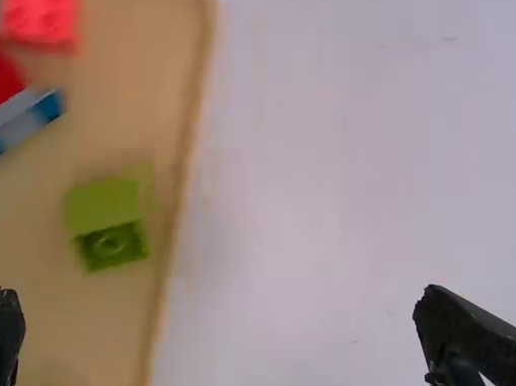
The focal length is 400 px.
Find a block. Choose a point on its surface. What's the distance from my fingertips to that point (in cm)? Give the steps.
Where the fingertips would meet: pixel (213, 311), depth ≈ 9.5 cm
Block: pixel (39, 7), depth ≈ 18.8 cm
Forward = object depth - fingertip depth = 18.8 - 9.5 = 9.3 cm
Right of the fingertips ≈ -8.3 cm
Down from the fingertips ≈ -11.1 cm
Total distance = √(forward² + right² + down²) = √(9.3² + (-8.3)² + (-11.1)²) = 16.7 cm
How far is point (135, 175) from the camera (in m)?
0.205
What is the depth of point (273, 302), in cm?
21.3
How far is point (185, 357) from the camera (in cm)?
20.7
